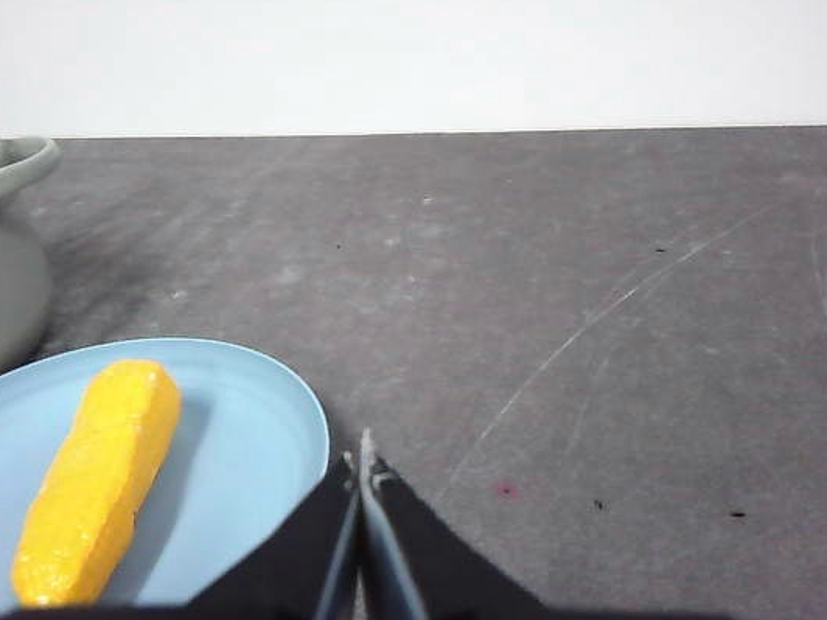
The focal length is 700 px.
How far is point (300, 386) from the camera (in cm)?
33.2
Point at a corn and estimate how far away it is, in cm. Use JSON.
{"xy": [75, 541], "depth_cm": 24.5}
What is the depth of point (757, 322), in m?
0.394
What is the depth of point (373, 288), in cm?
46.4
